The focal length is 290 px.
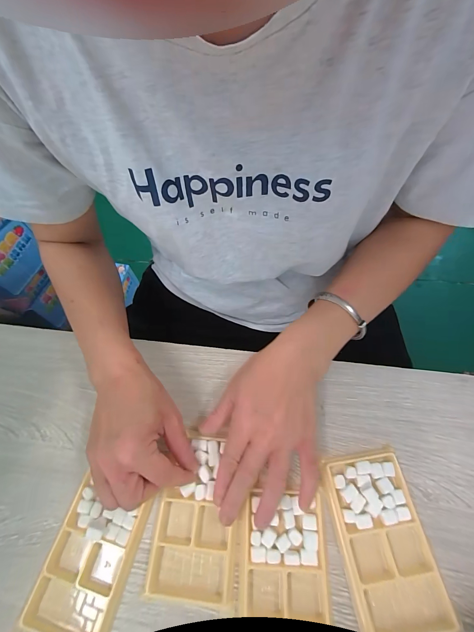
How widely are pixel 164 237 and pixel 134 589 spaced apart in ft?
1.015

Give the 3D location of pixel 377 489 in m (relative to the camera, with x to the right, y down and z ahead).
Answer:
(0.133, 0.164, 0.270)

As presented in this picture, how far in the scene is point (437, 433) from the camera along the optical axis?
0.971ft

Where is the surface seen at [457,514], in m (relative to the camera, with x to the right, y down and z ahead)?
(0.206, 0.185, 0.266)

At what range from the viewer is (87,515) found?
27.0 cm

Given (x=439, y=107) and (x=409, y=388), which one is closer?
(x=439, y=107)

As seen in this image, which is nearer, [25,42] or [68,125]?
[25,42]

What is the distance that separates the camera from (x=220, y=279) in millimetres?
284

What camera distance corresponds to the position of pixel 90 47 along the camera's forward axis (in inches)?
6.03

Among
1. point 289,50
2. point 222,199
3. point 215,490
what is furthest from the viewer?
point 215,490

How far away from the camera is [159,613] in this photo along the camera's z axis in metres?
0.243

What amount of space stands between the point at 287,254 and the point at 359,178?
0.263 feet

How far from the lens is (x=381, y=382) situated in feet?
1.040

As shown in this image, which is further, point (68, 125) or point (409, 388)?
point (409, 388)

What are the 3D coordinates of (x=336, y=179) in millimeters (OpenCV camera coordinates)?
(68, -93, 194)

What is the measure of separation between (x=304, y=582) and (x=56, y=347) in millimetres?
361

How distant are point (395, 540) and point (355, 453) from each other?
7.3 centimetres

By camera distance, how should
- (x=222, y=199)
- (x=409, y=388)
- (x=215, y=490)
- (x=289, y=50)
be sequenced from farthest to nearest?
(x=409, y=388) > (x=215, y=490) > (x=222, y=199) > (x=289, y=50)

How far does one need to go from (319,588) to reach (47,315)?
0.610 metres

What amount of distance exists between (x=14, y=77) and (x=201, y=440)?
0.311 m

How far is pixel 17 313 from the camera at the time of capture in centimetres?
52.3

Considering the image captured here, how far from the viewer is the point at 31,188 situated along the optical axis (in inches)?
9.99

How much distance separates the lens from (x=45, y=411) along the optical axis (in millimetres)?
326
